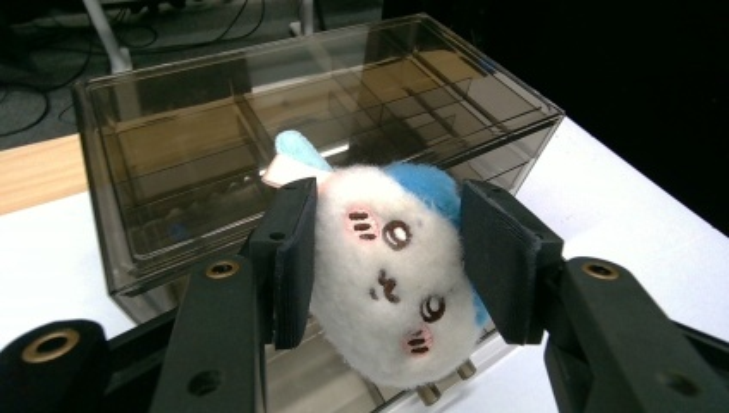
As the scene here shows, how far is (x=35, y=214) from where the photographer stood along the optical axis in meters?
0.258

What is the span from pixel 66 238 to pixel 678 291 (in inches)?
17.00

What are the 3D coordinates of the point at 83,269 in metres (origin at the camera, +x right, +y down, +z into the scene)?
(-0.179, 0.040, 0.235)

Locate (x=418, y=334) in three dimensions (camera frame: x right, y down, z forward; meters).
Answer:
(0.013, 0.030, 0.088)

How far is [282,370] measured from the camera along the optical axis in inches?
8.15

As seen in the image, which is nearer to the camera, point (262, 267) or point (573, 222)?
point (262, 267)

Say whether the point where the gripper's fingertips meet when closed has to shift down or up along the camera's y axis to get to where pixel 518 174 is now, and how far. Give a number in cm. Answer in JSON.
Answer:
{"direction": "up", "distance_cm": 2.2}

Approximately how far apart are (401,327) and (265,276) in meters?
0.035

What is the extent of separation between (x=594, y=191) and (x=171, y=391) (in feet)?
1.185

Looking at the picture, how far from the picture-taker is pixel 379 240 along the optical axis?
0.087 metres

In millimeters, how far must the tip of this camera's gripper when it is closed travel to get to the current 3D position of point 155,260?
86

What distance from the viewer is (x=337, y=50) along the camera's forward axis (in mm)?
252

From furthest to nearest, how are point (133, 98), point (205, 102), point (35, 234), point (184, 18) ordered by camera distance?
point (184, 18)
point (35, 234)
point (205, 102)
point (133, 98)

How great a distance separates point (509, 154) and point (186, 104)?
188 millimetres

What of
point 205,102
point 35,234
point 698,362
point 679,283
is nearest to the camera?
point 698,362

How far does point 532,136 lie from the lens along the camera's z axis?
0.671 feet

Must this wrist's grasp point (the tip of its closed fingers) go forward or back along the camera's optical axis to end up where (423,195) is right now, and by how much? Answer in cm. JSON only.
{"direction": "back", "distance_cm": 1.7}

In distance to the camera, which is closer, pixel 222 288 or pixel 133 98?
pixel 222 288

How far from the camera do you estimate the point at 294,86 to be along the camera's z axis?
0.819 feet

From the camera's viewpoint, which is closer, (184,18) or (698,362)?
(698,362)

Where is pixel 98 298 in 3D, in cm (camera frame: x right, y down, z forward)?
(-16.1, 5.6, 22.5)

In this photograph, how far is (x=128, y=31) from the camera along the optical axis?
163.2cm

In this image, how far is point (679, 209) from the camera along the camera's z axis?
32.4 centimetres

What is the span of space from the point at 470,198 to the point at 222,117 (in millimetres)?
184

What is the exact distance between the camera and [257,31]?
5.710ft

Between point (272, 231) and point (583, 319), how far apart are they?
5.6 centimetres

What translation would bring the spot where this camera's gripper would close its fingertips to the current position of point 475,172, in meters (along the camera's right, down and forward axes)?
(0.050, -0.020, 0.089)
